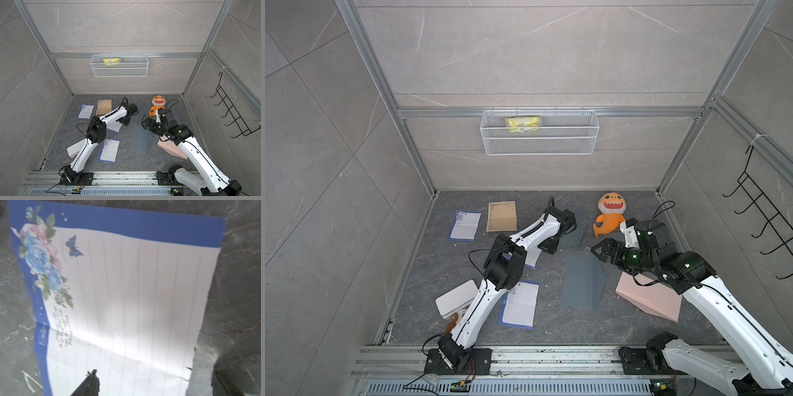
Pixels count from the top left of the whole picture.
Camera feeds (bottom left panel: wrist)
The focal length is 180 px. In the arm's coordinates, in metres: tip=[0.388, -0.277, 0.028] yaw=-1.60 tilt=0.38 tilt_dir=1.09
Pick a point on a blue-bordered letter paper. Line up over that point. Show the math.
Blue-bordered letter paper: at (121, 311)
Spot straight below the gripper: (162, 368)
Offset right in the image ≈ -0.025 m
Offset up in the image ≈ 0.032 m
Image right, in the arm's axes = (cos(yaw), sin(yaw)) = (cos(-1.60), sin(-1.60)) = (-0.029, -1.000)
Image up, in the arm's axes = (-sin(yaw), cos(yaw)) = (1.000, -0.029)
Move = offset right · image right + offset up · image up = -0.025 · (-0.029, -1.000) + 0.032 · (1.000, -0.029) = (0.033, 0.024) m
Target = tip + move = (0.388, -0.277) + (0.033, 0.024) = (0.421, -0.253) m
Length of the move = √(0.033² + 0.024²) = 0.041 m
Already lined up (within 0.02 m)? 0.041 ≥ 0.02, so no
